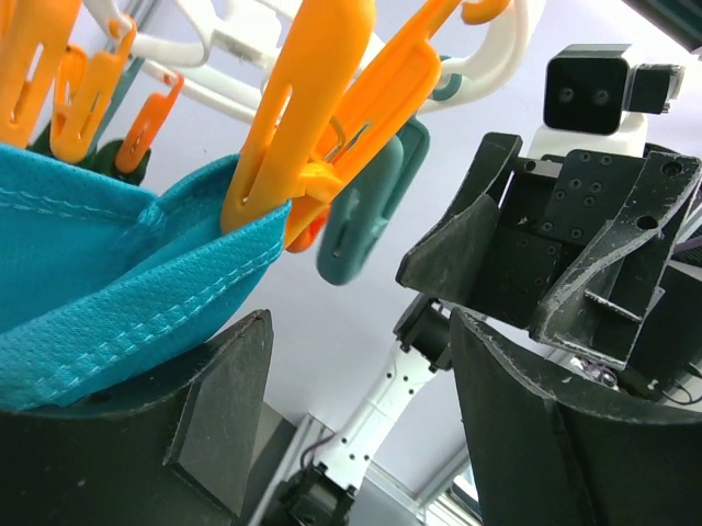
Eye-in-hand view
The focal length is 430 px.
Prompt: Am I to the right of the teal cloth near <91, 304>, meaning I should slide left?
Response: Yep

